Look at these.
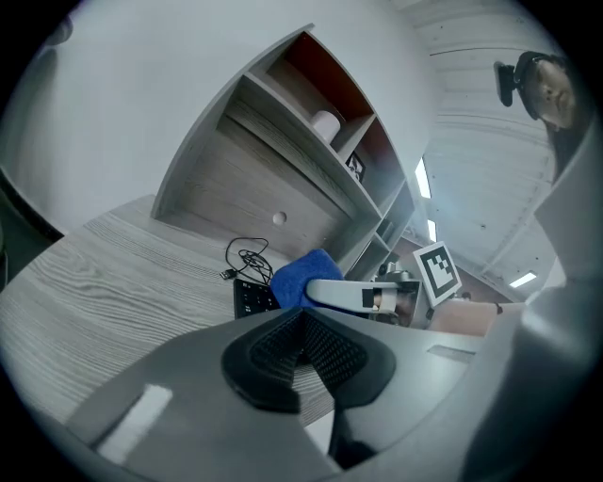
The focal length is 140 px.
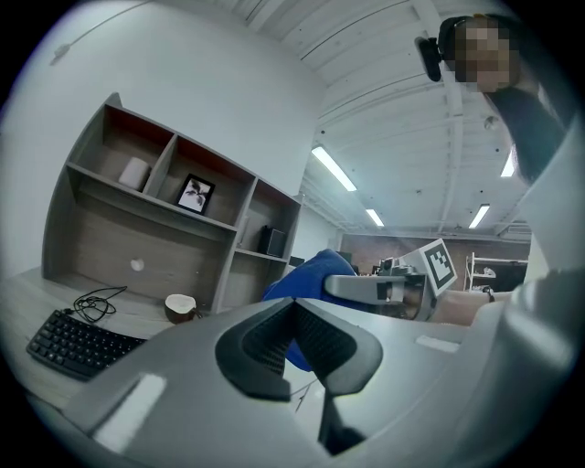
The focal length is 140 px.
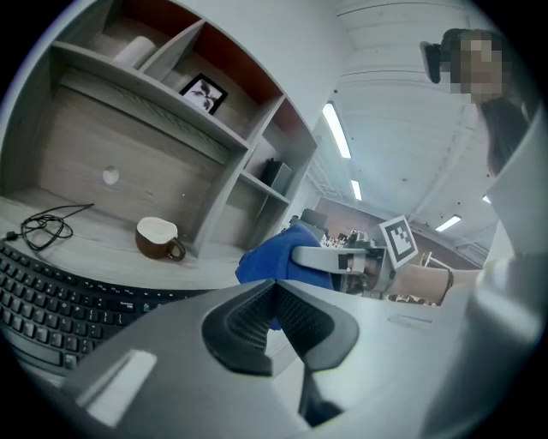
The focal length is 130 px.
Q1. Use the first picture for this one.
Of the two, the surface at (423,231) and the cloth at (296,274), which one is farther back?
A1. That would be the surface at (423,231).

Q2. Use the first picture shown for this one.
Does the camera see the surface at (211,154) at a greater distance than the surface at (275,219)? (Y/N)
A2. N

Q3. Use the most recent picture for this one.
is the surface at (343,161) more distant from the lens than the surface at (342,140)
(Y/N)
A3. Y

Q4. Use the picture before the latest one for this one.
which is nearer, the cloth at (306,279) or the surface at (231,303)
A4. The cloth at (306,279), by the look of it.

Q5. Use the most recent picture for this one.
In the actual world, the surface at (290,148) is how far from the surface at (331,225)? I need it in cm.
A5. About 529.9 cm apart.

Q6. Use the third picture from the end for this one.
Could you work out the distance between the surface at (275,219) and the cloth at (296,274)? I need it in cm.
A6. Around 33.4 cm.

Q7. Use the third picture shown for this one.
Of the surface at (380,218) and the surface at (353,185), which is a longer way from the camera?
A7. The more distant is the surface at (380,218).

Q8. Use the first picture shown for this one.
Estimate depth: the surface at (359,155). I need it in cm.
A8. I'd estimate 50.7 cm.

